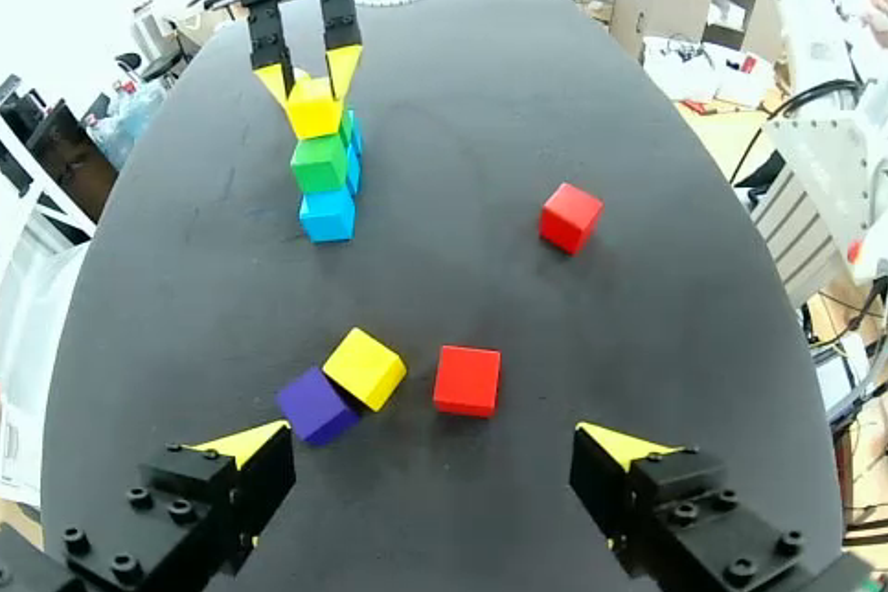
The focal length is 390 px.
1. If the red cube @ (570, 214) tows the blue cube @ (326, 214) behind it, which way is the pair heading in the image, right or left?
right
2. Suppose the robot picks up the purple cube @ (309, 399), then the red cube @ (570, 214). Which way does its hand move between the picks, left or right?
right
